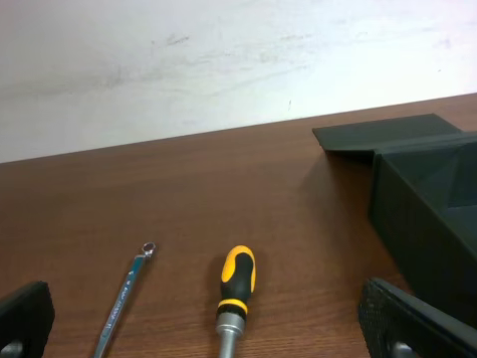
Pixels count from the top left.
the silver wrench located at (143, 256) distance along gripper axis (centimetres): 21
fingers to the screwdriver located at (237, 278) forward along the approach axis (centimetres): 14
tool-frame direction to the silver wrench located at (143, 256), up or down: down
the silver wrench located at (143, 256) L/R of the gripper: left
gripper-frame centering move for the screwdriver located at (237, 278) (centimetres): 3 to the right and 12 down
